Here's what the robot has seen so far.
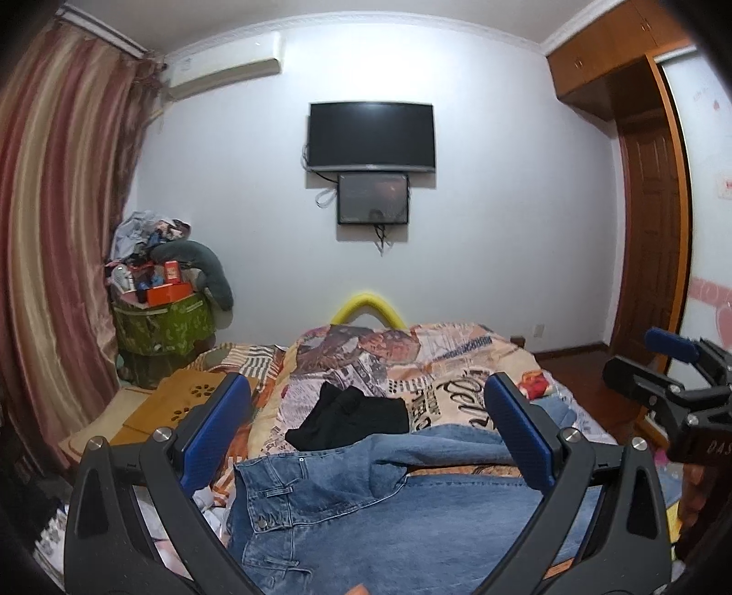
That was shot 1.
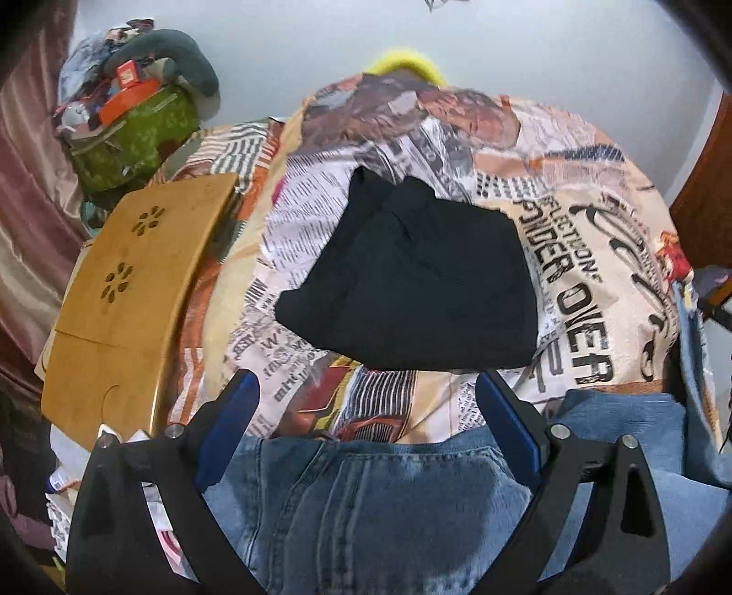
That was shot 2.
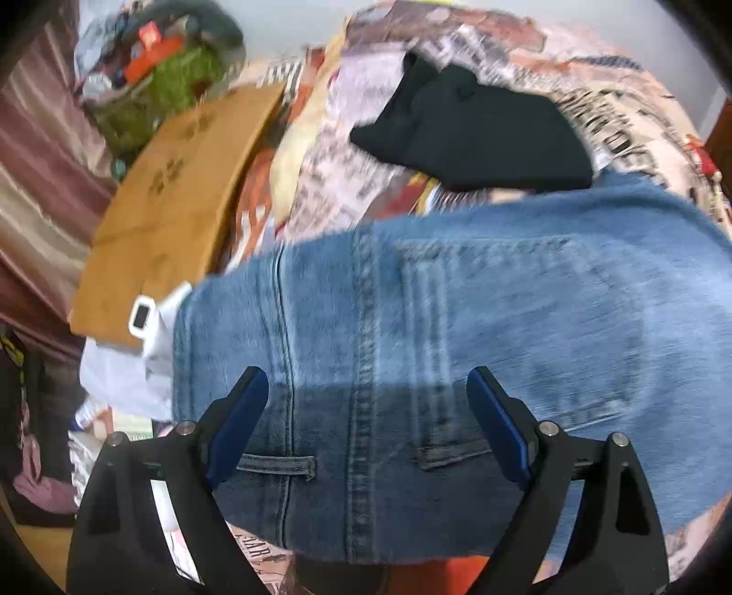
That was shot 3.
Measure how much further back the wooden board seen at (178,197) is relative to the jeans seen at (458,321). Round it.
The wooden board seen at (178,197) is 16 cm farther back.
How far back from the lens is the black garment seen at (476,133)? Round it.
Roughly 26 cm.
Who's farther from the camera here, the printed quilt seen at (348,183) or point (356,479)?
That would be the printed quilt seen at (348,183).
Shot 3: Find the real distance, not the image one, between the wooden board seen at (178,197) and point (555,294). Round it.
~43 cm
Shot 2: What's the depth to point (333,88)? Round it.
The camera is 43 cm from point (333,88).
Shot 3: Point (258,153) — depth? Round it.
It's about 36 cm away.
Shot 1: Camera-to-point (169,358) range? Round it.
132 cm or so.
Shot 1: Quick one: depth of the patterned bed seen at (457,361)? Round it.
82 cm, roughly.
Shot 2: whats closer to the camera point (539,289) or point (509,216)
It looks like point (539,289) is nearer.
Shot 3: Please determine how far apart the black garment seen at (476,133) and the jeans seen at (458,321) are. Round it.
Around 24 cm, point to point.
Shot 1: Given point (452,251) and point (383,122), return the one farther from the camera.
Point (452,251) sits farther back.
